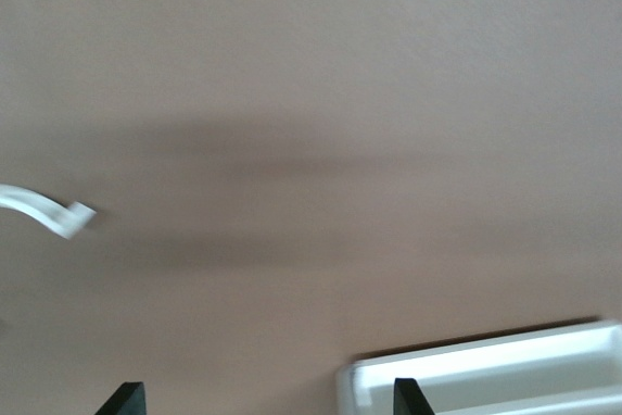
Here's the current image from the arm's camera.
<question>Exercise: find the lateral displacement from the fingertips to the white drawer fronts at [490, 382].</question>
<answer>Right 19.9 centimeters.</answer>
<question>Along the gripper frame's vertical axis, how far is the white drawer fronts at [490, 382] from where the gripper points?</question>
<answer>Down 11.0 centimeters.</answer>
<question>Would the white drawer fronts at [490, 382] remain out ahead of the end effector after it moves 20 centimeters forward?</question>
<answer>Yes.</answer>
